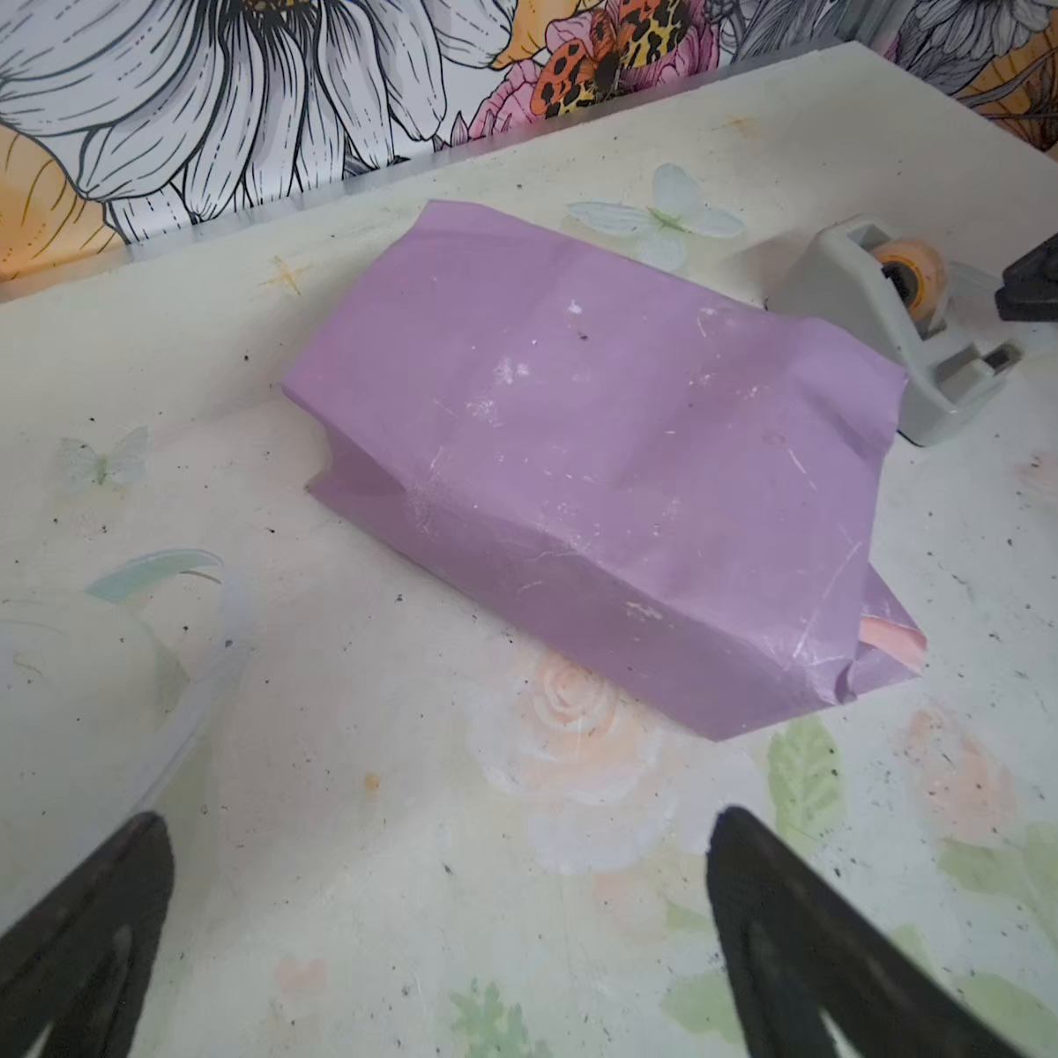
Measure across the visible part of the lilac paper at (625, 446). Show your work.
Physical size ≈ 26.7 cm
Edges: (354, 289), (898, 606)
Size in pixels = √((898 − 354)² + (606 − 289)²) = 630 px
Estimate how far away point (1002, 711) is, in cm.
25.0
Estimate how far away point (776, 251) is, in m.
0.393
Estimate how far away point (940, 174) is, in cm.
44.7
